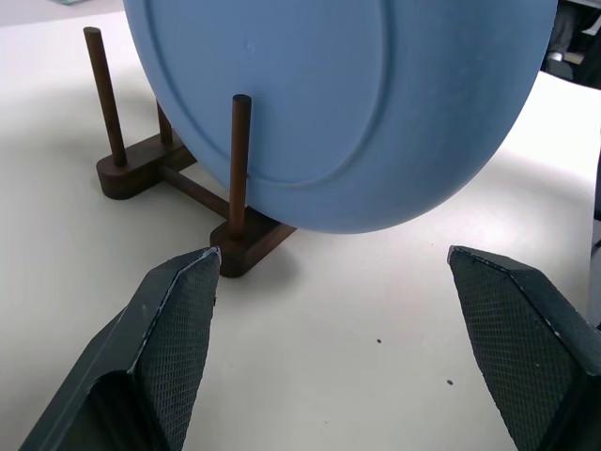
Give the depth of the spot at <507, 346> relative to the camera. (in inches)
3
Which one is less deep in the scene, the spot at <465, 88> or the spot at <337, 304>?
spot at <465, 88>
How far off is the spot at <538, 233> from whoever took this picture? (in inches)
11
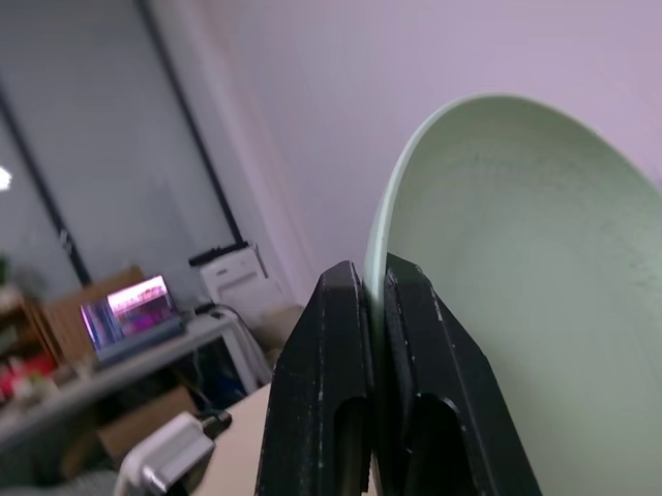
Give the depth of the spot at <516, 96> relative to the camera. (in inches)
6
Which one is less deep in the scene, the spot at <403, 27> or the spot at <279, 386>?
spot at <279, 386>
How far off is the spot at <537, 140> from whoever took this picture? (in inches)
6
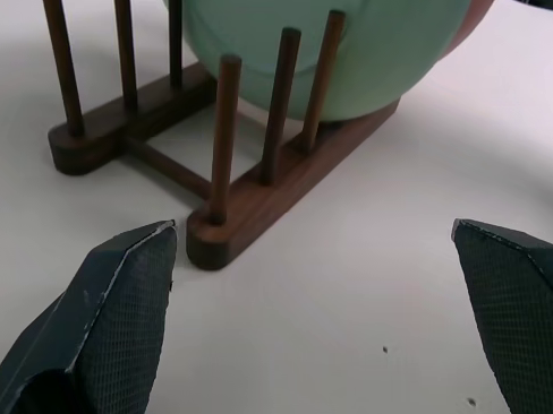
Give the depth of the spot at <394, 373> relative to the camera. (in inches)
7
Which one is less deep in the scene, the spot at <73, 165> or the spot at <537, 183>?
spot at <73, 165>
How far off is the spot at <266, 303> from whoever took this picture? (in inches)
8
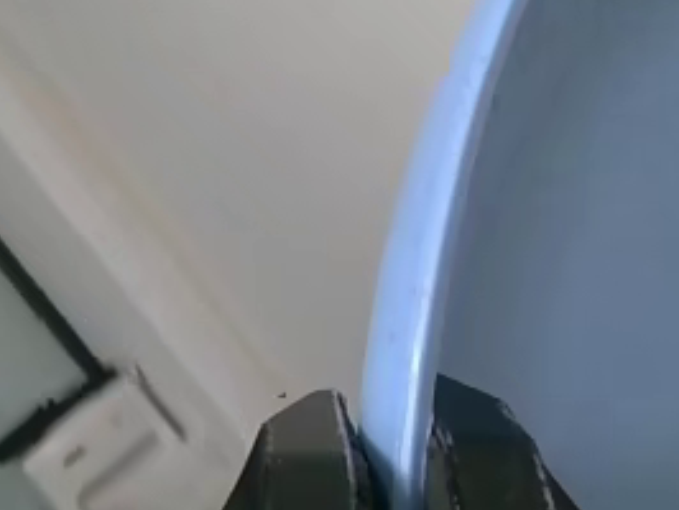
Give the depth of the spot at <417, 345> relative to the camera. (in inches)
3
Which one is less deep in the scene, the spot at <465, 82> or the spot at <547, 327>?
spot at <465, 82>
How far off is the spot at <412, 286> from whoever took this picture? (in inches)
3
